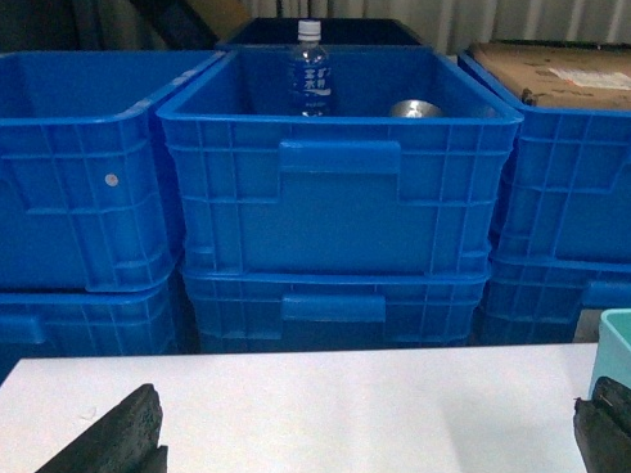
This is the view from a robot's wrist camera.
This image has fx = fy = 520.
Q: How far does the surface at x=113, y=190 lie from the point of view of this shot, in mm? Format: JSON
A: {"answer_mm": 444}
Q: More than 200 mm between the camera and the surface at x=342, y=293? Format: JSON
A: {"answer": true}
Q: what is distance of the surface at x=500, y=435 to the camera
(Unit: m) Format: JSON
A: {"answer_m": 0.401}
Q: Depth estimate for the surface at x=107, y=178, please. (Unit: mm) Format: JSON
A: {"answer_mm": 438}
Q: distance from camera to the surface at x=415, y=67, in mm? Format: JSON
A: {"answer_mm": 818}
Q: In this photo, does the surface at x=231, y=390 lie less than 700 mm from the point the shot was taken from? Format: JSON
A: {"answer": true}
